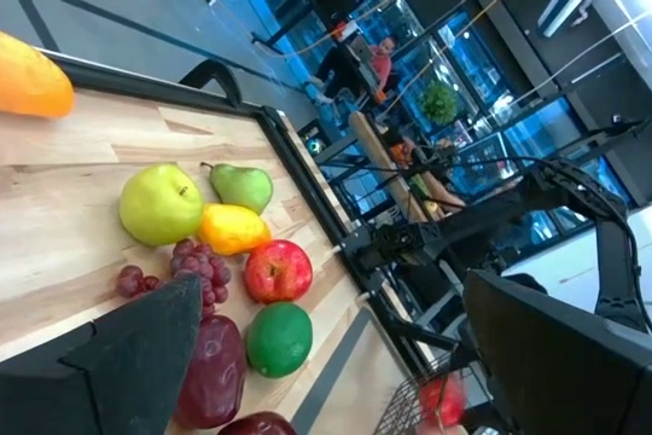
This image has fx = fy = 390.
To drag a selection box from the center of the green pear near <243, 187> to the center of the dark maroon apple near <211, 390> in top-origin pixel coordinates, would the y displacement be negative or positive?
Positive.

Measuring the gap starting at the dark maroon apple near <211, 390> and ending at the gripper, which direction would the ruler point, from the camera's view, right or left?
Right.

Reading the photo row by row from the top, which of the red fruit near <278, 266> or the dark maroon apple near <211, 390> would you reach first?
The red fruit.

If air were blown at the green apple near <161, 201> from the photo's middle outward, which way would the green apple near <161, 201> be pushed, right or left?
Left.

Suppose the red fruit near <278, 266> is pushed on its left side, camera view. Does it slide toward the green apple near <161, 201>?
No.

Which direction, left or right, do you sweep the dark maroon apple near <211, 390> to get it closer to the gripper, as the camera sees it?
Right.

